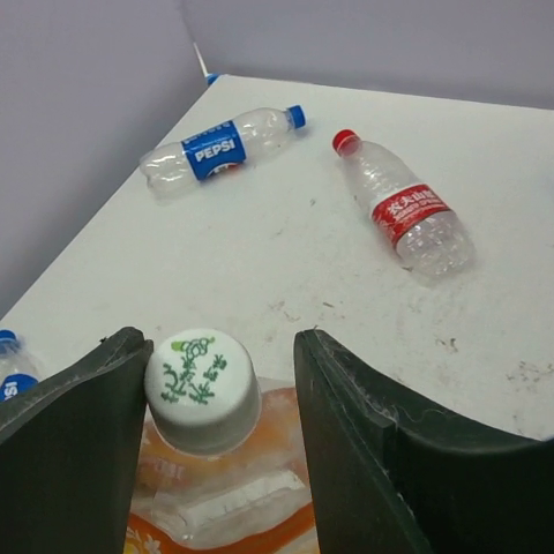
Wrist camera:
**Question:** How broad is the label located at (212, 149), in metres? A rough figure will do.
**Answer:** Roughly 0.07 m.

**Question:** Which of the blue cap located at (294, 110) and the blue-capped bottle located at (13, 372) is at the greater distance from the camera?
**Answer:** The blue cap is further away.

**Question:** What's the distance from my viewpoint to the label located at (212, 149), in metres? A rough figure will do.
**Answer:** Roughly 0.67 m.

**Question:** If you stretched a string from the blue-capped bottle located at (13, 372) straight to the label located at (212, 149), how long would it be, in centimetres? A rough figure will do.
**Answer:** Straight line: 38 cm.

